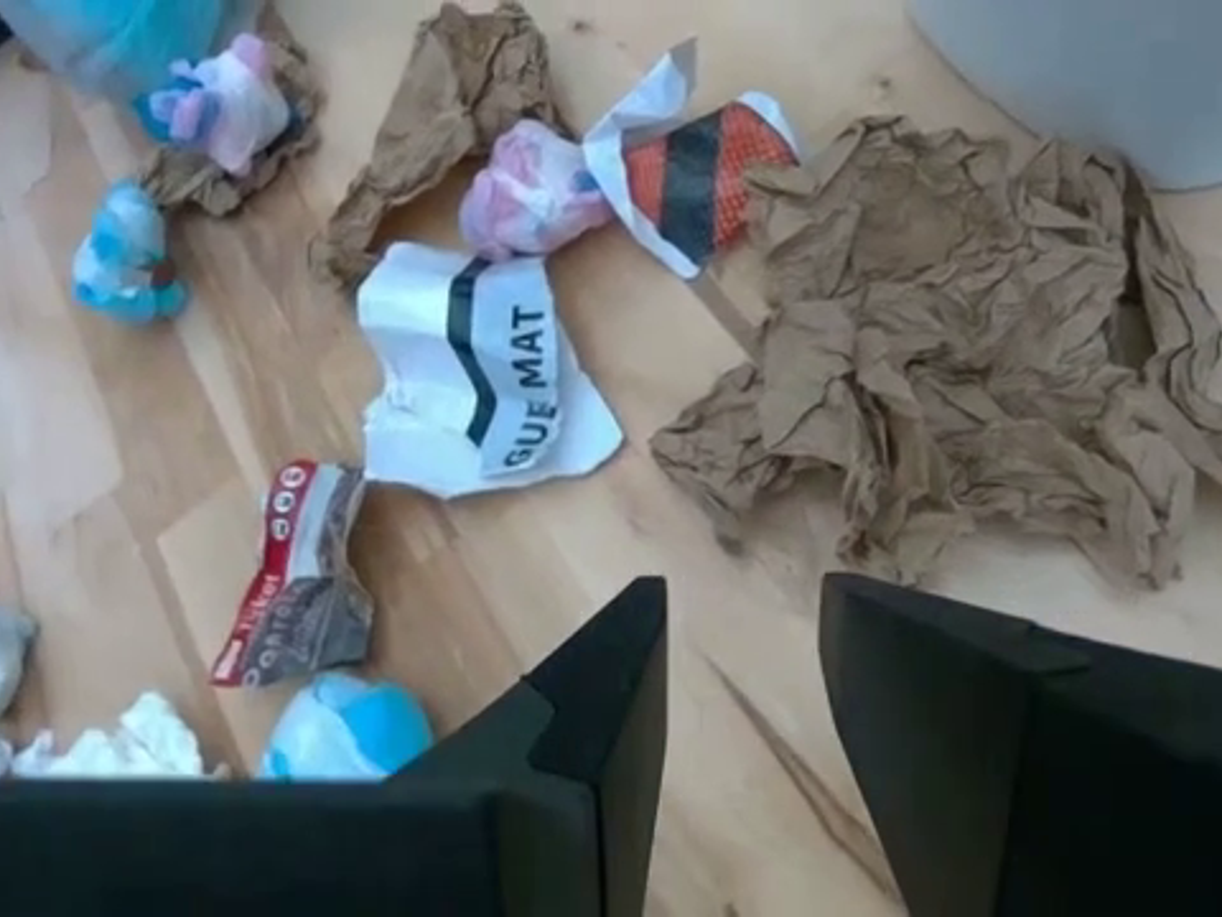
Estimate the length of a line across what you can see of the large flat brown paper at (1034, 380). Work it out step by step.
True size ≈ 11.0 cm
Endpoints: (1011, 524), (1072, 147)
Size in the image = sqrt((1072 - 1011)^2 + (524 - 147)^2) = 382 px
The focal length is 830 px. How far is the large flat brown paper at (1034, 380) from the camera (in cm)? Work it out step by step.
Distance from the camera = focal length * true size / size in the image = 830 * 11.0 / 382 = 23.9 cm
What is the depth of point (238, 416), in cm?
32.9
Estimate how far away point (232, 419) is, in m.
0.330
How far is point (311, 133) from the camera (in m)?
0.369
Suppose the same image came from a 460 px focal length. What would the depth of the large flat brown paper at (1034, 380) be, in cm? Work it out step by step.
Distance from the camera = focal length * true size / size in the image = 460 * 11.0 / 382 = 13.2 cm
